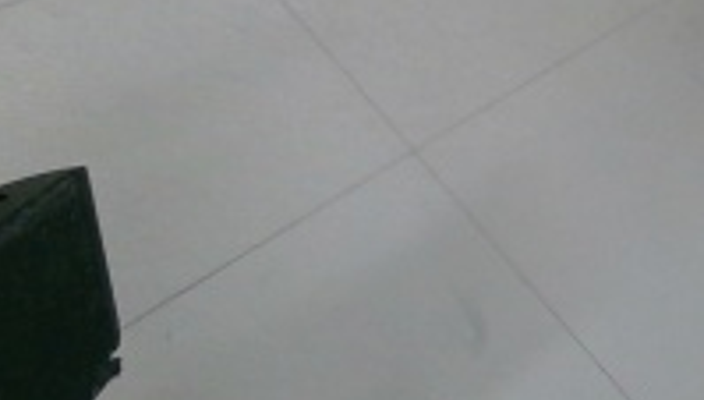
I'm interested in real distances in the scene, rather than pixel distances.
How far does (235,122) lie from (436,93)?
0.183 ft

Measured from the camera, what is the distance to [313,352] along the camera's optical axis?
0.578ft

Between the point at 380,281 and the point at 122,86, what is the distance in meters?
0.08

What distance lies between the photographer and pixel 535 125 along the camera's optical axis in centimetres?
21.6

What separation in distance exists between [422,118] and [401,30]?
0.101 ft

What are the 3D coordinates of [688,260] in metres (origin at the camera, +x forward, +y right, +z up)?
(0.200, 0.092, -0.016)

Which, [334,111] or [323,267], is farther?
[334,111]

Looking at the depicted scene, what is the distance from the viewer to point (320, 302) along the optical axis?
18.2cm

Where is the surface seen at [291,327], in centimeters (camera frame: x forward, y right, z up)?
(17.9, -1.3, -3.0)

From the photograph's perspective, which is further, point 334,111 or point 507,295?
point 334,111

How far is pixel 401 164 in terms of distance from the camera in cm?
20.4

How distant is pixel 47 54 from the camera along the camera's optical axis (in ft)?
0.68

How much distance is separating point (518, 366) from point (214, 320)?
7.2cm

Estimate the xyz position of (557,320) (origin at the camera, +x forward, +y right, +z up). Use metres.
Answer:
(0.187, 0.052, -0.030)

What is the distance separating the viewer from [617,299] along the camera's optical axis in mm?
192

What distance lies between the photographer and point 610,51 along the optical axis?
9.17 inches

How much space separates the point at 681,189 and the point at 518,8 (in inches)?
2.91

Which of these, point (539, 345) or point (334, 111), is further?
point (334, 111)

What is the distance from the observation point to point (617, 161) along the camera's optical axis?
0.21m

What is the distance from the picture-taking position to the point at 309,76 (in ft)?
0.70

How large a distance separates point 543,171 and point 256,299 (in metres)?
0.09
